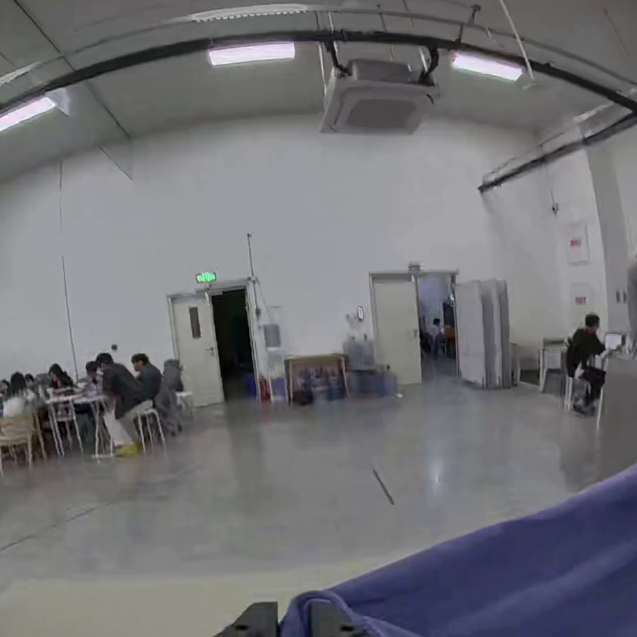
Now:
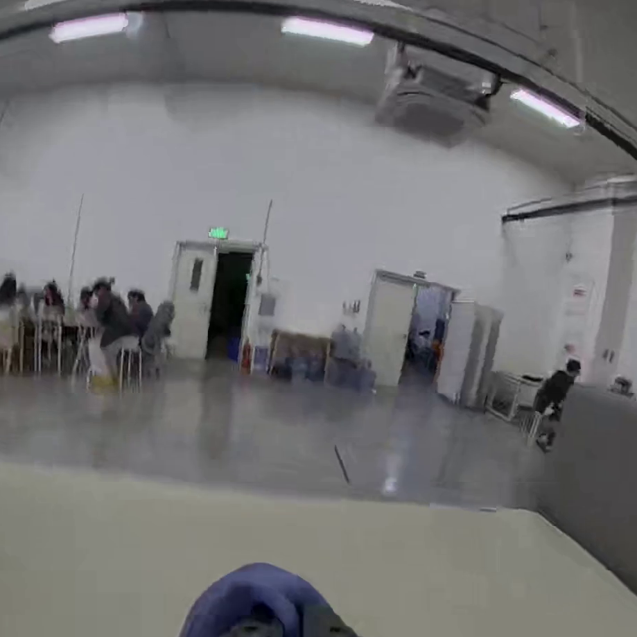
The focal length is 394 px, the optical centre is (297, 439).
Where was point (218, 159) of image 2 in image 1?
[186, 204]
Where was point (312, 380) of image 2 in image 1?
[335, 398]
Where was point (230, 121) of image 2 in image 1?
[187, 164]
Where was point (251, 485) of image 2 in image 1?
[293, 534]
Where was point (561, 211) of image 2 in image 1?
[534, 165]
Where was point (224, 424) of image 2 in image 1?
[255, 470]
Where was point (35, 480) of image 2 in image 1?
[62, 601]
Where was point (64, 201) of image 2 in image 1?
[48, 282]
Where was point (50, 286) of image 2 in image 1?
[54, 368]
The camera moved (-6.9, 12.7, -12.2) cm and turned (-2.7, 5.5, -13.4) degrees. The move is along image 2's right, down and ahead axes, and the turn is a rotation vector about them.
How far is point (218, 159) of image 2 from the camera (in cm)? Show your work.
Match in image 1: (186, 204)
Lens distortion: too large to triangulate
Depth ≈ 576.4 cm
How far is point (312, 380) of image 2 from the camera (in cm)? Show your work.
Match in image 1: (335, 398)
Lens distortion: small
Corrected for the turn = (335, 398) rotated by (2.7, -5.5, 13.4) degrees = (308, 385)
Shift in y = 385 − 380 = 5 px, too small to triangulate
Depth ≈ 658.1 cm
